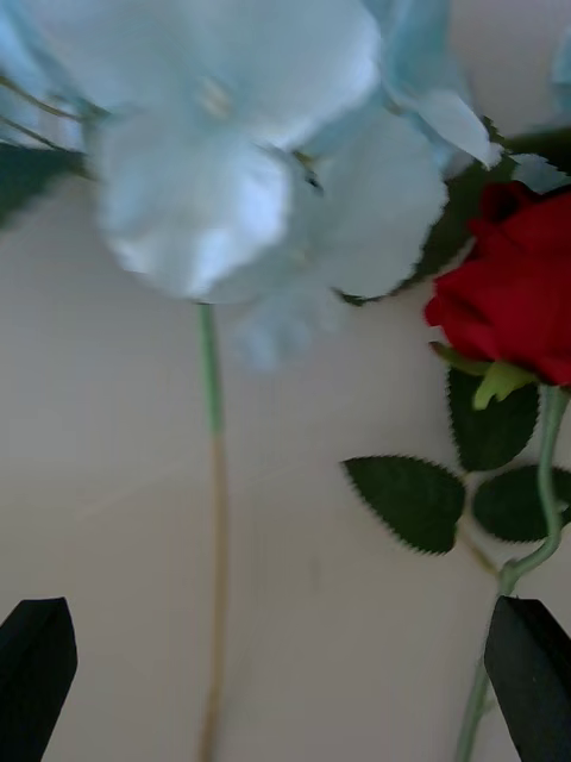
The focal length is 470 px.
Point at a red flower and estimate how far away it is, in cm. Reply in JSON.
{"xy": [516, 287], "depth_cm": 13.2}
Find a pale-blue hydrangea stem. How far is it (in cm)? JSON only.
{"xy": [208, 342], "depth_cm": 18.3}
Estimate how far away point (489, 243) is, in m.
0.136
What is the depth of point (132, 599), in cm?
19.2
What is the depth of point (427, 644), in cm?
20.4
